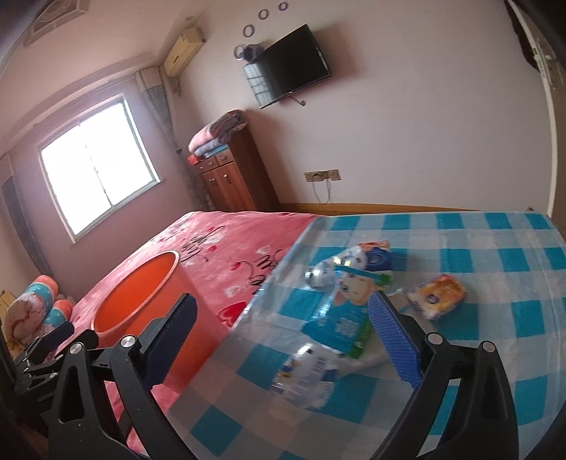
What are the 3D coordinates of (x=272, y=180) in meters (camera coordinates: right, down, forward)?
(-0.127, -0.545, 2.183)

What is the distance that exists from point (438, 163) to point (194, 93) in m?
2.67

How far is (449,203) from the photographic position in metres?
1.14

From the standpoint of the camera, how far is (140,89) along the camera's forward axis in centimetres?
185.5

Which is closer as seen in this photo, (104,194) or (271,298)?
(271,298)

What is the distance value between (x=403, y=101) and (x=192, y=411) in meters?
1.52

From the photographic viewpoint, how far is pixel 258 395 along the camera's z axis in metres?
0.20

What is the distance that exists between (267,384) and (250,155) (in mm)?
2043

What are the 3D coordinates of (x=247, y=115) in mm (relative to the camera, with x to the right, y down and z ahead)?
(-357, -1128, 1839)

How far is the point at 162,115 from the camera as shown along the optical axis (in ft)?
7.02

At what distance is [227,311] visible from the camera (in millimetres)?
532

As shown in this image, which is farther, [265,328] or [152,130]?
[152,130]

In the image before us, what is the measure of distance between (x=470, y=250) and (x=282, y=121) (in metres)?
1.73

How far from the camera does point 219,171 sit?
7.071 feet

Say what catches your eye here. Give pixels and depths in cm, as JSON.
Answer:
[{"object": "blue checked cloth", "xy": [460, 240], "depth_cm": 28.3}, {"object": "yellow packet", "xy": [436, 295], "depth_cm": 21.0}, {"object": "wrappers", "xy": [342, 308], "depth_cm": 22.5}]

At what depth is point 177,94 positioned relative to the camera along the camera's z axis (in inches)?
88.03

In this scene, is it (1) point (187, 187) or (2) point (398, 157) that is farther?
(1) point (187, 187)

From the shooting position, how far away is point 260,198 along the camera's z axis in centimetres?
215.6
